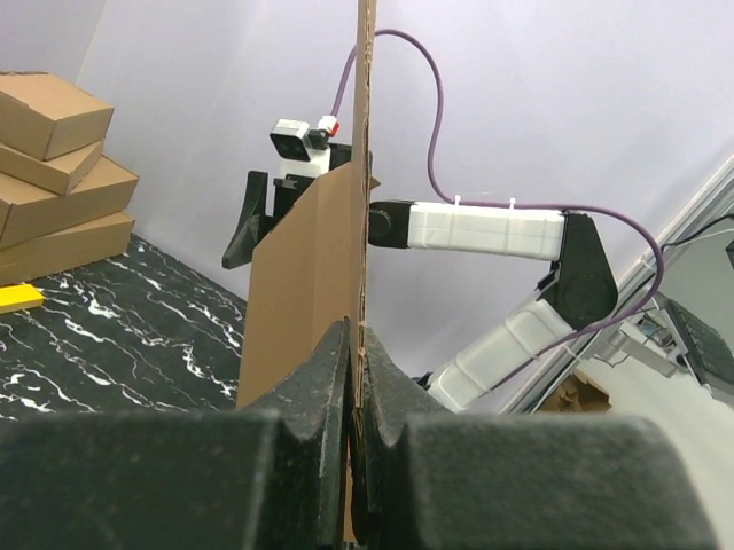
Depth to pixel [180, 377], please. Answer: 584 millimetres
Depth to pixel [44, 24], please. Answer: 676 millimetres
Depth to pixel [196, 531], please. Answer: 28 millimetres
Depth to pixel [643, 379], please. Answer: 2238 millimetres
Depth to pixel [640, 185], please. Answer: 760 millimetres
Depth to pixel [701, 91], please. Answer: 706 millimetres
